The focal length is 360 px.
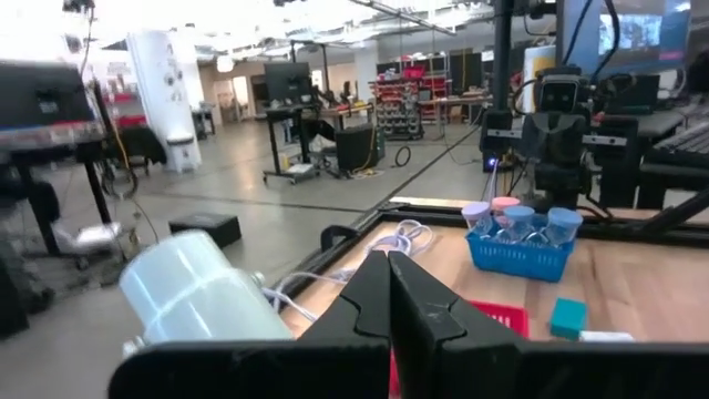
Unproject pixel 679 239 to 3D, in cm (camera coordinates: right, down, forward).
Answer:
(53.7, 6.2, 59.2)

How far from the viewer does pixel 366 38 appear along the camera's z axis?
5.210 m

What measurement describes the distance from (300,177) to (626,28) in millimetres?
3850

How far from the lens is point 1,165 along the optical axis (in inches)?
99.27

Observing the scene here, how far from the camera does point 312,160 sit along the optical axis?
4868mm

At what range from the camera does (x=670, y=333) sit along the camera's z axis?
40.7cm

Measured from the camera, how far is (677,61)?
1.126 metres

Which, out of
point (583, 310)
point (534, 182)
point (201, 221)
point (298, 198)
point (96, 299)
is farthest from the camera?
point (298, 198)

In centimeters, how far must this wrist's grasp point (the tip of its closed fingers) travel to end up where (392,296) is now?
2.7

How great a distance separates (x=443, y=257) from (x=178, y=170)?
5.385 meters

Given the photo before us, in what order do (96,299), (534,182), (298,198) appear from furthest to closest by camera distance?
1. (298,198)
2. (96,299)
3. (534,182)

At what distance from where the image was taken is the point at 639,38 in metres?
1.020

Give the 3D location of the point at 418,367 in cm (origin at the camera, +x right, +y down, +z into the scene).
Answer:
(1.2, 3.4, 7.3)

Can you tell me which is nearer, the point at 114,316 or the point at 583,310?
the point at 583,310

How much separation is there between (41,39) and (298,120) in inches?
127.98

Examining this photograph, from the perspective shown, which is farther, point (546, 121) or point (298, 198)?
point (298, 198)

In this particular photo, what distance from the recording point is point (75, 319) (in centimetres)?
204.6

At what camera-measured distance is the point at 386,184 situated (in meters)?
4.025

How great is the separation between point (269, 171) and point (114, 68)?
2.637m

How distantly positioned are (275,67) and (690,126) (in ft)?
11.983

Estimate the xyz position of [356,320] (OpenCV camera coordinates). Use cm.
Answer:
(0.0, 2.1, 6.5)

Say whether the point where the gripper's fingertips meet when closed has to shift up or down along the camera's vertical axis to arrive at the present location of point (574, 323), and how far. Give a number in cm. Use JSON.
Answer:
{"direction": "down", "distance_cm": 12.2}

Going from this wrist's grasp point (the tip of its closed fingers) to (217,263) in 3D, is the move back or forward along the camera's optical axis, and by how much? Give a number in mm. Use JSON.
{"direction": "forward", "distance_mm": 225}

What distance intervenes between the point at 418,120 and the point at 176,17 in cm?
375.6

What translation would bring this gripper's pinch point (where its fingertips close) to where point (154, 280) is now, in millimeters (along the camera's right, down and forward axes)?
(-184, 48, 195)

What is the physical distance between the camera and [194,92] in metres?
5.497

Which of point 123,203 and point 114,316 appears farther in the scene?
point 123,203
